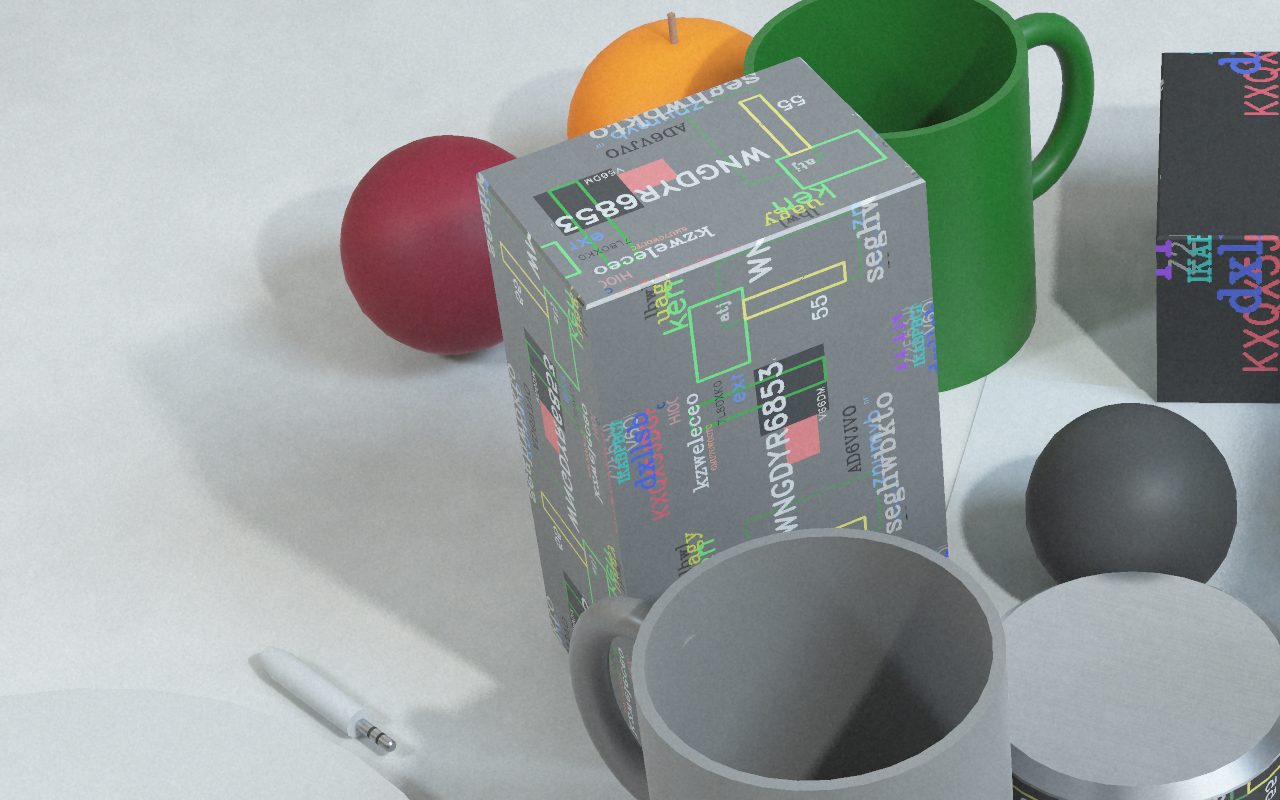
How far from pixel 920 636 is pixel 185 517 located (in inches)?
10.73

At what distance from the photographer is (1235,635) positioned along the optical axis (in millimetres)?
836

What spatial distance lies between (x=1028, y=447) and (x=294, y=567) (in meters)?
0.216

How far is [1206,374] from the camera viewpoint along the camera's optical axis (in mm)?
953

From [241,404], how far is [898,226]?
0.285 metres

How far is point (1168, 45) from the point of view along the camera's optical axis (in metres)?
1.106

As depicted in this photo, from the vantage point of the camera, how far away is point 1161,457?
862 mm

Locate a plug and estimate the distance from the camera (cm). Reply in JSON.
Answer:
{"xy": [322, 696], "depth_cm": 89.4}

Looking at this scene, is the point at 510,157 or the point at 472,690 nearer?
the point at 472,690

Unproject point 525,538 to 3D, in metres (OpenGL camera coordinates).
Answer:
(-0.033, -0.040, -0.947)

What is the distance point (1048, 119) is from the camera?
1.081 metres

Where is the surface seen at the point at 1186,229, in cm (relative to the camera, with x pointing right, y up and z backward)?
(15.4, 4.8, -92.5)

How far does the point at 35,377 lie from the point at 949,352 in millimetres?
288

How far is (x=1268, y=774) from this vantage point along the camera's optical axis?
80.8 cm

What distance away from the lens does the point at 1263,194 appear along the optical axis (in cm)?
93.4

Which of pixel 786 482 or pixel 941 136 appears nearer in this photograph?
pixel 786 482

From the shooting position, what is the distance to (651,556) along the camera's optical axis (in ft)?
2.696
